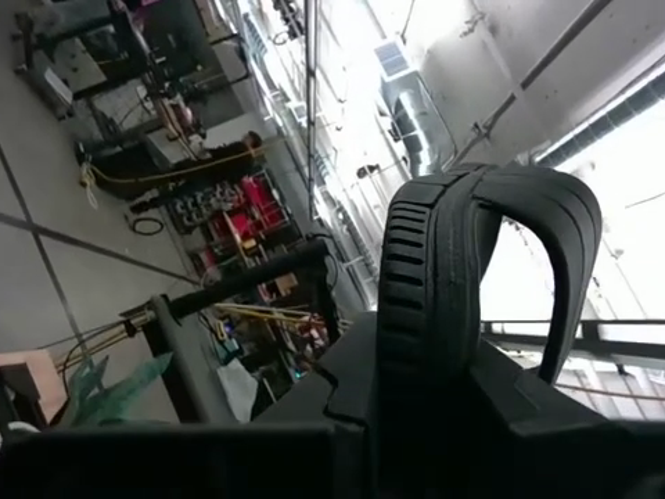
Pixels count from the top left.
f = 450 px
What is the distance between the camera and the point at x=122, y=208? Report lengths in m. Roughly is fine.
It's 4.23 m away.
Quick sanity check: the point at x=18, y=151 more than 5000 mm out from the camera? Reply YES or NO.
NO.
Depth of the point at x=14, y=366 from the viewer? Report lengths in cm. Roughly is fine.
That's 66 cm.
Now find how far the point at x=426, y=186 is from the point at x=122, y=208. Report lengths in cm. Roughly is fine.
They're about 457 cm apart.
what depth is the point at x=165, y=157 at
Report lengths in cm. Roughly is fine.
Looks like 406 cm.
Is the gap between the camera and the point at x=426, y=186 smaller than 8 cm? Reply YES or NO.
NO.
